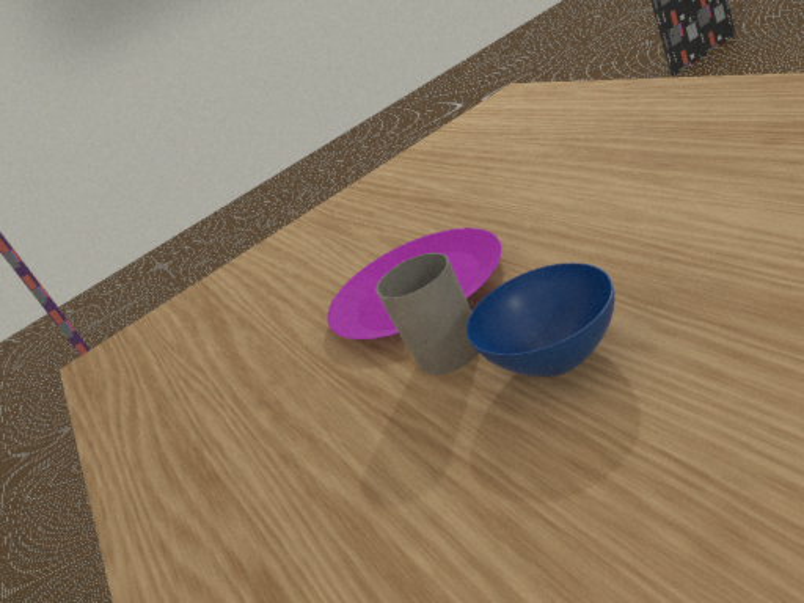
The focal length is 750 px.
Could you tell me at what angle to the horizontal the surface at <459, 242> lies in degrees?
23

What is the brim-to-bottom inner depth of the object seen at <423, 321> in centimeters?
11.0

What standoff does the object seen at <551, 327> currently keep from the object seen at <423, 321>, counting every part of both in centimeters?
2.7

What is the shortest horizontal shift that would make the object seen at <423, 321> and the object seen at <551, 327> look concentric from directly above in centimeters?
15.0

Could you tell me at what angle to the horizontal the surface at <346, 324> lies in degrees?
23

